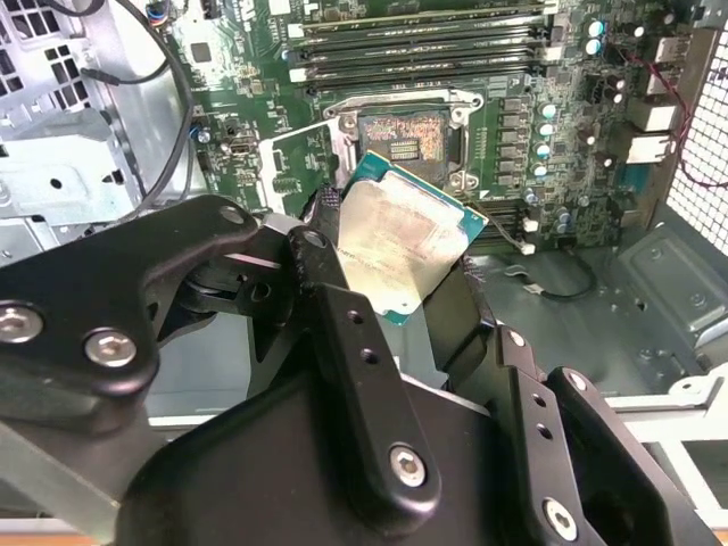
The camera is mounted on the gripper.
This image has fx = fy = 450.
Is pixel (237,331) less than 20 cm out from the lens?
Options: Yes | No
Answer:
No
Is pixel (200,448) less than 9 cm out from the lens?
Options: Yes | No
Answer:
Yes
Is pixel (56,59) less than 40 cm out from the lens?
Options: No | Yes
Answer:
Yes
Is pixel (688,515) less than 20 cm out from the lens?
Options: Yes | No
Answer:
Yes
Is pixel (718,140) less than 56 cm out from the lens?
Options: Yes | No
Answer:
Yes
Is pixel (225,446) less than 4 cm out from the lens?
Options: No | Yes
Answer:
No
